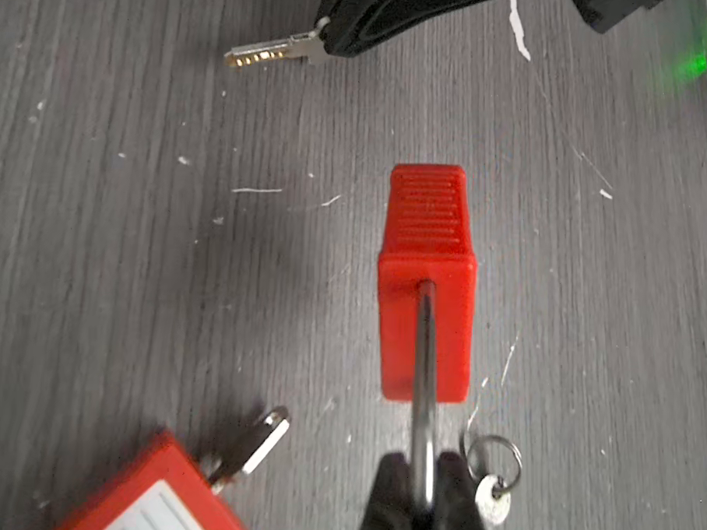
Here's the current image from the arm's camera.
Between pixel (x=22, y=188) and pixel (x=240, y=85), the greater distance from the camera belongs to pixel (x=240, y=85).
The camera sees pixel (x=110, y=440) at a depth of 0.16 metres.
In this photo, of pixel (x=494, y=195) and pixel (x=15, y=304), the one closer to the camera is pixel (x=15, y=304).
